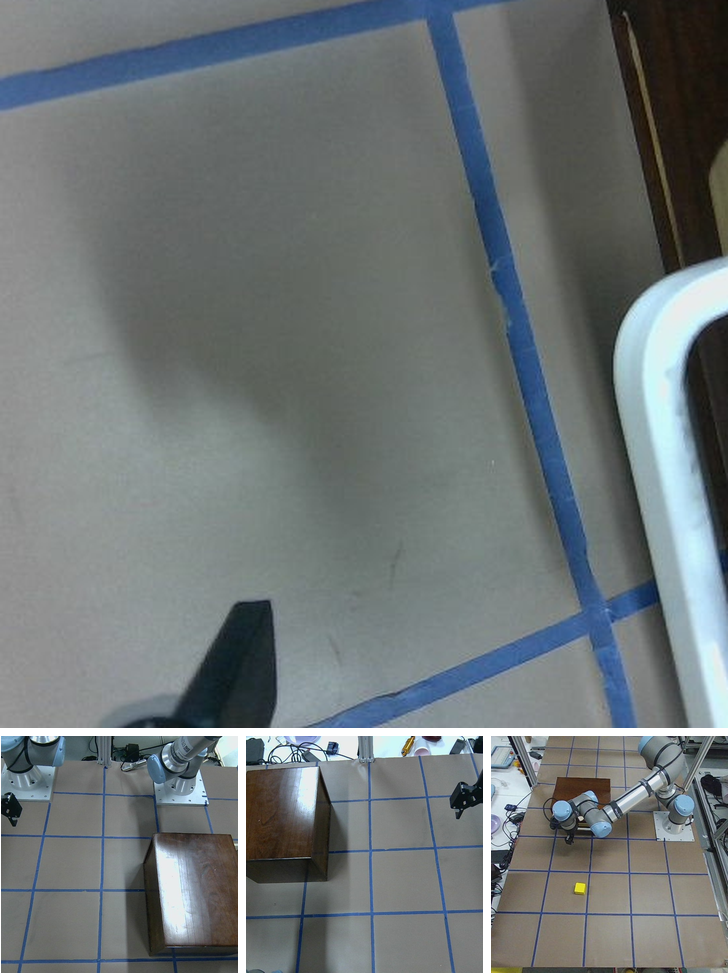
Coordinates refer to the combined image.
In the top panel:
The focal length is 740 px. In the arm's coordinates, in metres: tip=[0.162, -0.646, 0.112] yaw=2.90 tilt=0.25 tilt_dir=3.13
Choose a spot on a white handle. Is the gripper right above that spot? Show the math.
White handle: at (674, 487)
Where the gripper would land: (397, 489)
Gap right in the image ~ 0.054 m
Gap up in the image ~ 0.018 m
Image right, in the arm's axes = (cos(yaw), sin(yaw)) = (cos(2.90), sin(2.90)) = (-0.971, 0.239)
Image up, in the arm's axes = (-sin(yaw), cos(yaw)) = (-0.239, -0.971)
Move = gap right * image right + gap up * image up = 0.054 * (-0.971, 0.239) + 0.018 * (-0.239, -0.971) = (-0.057, -0.005) m
Goal = tip + move = (0.162, -0.646) + (-0.057, -0.005) = (0.105, -0.651) m
Length of the move = sqrt((-0.057)**2 + (-0.005)**2) = 0.057 m
Lined up (within 0.02 m)? 0.057 >= 0.02, so no
